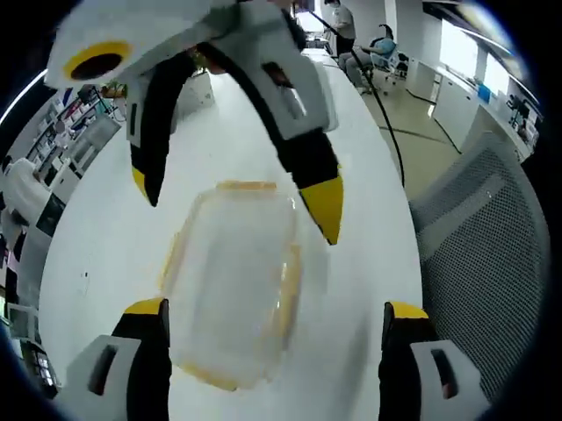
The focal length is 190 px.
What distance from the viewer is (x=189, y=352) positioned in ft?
0.517

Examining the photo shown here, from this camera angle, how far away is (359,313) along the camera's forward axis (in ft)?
0.542

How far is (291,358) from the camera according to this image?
150 mm

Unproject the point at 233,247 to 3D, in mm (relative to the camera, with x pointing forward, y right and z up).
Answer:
(224, -56, -38)

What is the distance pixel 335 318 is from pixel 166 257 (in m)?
0.234

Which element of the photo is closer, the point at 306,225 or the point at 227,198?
the point at 306,225

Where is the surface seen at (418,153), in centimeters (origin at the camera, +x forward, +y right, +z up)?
(137.9, 138.5, 63.3)

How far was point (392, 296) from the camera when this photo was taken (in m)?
0.167

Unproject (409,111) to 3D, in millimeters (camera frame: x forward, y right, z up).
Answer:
(1822, 1849, 1485)

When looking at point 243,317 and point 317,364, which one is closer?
point 317,364

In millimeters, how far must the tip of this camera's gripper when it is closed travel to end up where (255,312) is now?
80

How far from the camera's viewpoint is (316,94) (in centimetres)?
6.7

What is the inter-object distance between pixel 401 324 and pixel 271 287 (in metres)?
0.147

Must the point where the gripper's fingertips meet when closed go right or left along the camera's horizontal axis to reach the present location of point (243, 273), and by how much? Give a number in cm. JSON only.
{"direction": "left", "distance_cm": 3.8}

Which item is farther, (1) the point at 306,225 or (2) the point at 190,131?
(2) the point at 190,131

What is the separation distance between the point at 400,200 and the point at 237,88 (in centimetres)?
63.2

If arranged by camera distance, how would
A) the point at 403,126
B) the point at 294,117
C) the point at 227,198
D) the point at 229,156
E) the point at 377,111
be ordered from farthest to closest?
1. the point at 377,111
2. the point at 403,126
3. the point at 229,156
4. the point at 227,198
5. the point at 294,117

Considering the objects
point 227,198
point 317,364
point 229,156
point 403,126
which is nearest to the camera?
point 317,364

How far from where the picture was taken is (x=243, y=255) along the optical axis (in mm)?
217

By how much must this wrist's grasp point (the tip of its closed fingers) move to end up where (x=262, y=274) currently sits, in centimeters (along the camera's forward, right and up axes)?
(7.8, -1.5, -1.4)

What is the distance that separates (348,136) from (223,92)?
19.66 inches

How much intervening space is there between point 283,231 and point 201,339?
166 millimetres

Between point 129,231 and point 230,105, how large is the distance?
0.419 meters

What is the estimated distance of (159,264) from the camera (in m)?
0.223

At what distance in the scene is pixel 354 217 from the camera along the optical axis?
225mm

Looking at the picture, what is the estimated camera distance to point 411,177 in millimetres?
1244

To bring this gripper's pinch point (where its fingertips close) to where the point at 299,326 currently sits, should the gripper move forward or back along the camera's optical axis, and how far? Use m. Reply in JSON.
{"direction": "forward", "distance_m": 0.043}
